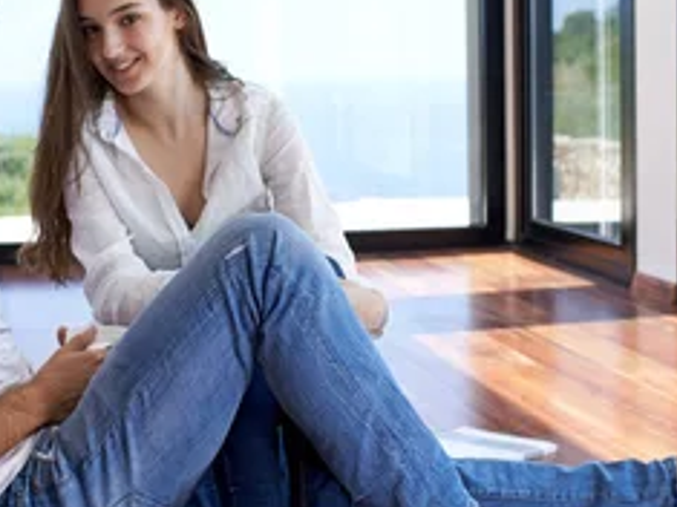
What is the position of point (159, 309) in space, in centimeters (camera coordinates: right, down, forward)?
(-20, 6, 188)

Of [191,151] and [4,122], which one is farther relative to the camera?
[4,122]

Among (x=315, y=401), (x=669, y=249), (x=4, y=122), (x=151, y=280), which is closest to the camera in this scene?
(x=315, y=401)

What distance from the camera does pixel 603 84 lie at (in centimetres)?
507

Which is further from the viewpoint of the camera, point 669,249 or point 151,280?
point 669,249

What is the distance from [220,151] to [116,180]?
163 millimetres

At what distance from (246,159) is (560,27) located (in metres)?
3.12

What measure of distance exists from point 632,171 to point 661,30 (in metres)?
0.48

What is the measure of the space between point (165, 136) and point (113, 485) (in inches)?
30.6

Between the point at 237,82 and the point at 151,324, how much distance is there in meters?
0.76

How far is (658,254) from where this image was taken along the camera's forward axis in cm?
449

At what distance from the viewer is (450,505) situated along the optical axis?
191 centimetres

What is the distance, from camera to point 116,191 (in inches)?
95.6

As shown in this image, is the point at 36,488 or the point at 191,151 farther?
the point at 191,151

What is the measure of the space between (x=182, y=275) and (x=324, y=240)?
0.57 m

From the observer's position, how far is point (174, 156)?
8.22ft

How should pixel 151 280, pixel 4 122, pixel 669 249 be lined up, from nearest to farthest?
pixel 151 280 < pixel 669 249 < pixel 4 122

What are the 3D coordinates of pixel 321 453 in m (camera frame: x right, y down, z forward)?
(-0.02, 0.22, 1.87)

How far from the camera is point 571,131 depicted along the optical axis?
5329 millimetres

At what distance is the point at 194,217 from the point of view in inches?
98.5

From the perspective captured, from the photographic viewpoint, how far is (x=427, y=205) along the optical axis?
5.92 metres

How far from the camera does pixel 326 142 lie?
5871 mm

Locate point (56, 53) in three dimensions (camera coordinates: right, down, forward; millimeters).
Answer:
(-429, -304, 2489)
